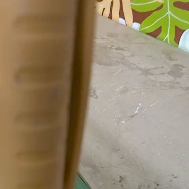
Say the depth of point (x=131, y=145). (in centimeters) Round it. 36 centimeters
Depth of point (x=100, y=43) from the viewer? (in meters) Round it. 0.59 meters
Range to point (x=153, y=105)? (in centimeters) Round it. 43 centimeters
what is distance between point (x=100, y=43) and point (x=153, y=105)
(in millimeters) 221 millimeters
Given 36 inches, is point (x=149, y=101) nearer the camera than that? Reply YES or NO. YES
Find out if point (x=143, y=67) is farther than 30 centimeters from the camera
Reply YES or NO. YES
